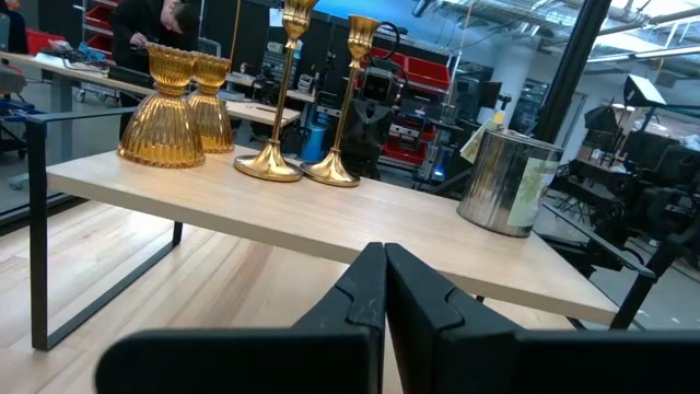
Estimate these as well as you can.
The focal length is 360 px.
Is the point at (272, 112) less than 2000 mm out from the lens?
no

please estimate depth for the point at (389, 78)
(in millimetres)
575 mm

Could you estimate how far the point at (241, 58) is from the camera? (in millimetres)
4843 mm

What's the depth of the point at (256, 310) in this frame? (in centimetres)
37.6 cm

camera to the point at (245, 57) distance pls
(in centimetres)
484.6 cm

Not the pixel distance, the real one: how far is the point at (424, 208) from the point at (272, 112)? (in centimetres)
219.1 cm

